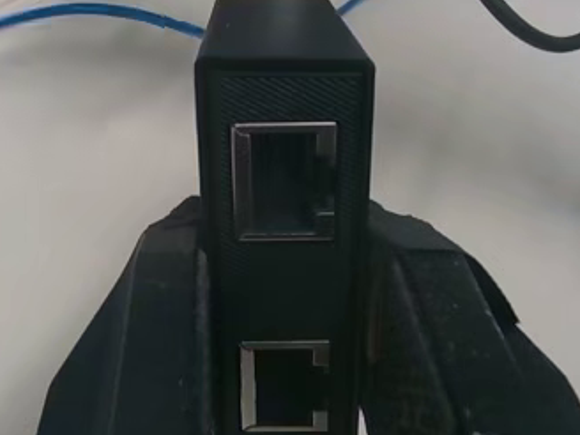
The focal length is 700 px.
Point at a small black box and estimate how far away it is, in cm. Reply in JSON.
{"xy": [285, 78], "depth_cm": 7.6}
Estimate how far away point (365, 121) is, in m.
0.077
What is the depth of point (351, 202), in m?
0.079
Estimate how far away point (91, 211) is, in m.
0.267
